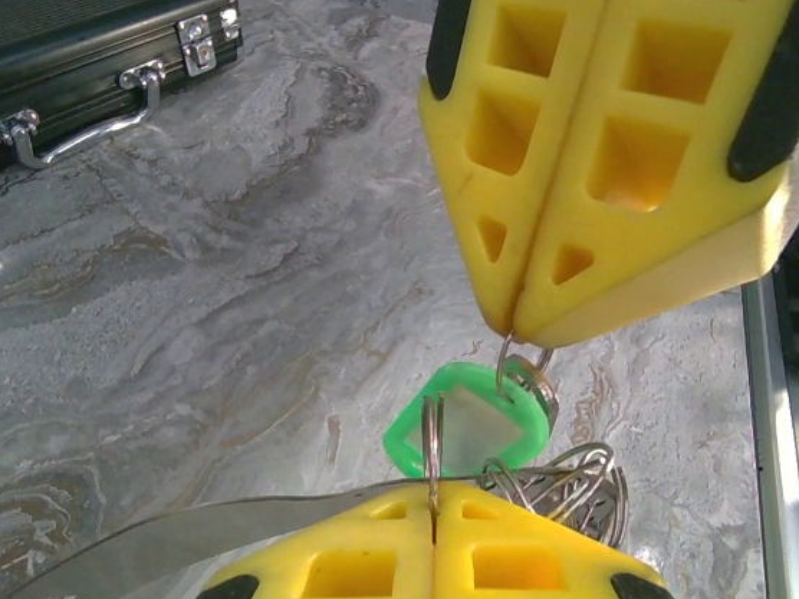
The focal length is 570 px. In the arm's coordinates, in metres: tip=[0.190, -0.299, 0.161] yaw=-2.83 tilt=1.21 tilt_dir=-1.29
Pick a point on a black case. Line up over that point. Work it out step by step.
Black case: at (62, 39)
Going straight down, the gripper lands: below the image
Error right in the image ≈ -0.224 m
Error up in the image ≈ 0.319 m
Image right, in the arm's axes = (cos(yaw), sin(yaw)) = (cos(-2.83), sin(-2.83)) = (-0.952, -0.307)
Image up, in the arm's axes = (-sin(yaw), cos(yaw)) = (0.307, -0.952)
Move = error right * image right + error up * image up = -0.224 * (-0.952, -0.307) + 0.319 * (0.307, -0.952) = (0.311, -0.235) m
Target = tip + move = (0.190, -0.299) + (0.311, -0.235) = (0.501, -0.534) m
Distance to move = sqrt(0.311^2 + (-0.235)^2) = 0.390 m
Lined up to begin with (within 0.02 m)? 0.390 >= 0.02, so no
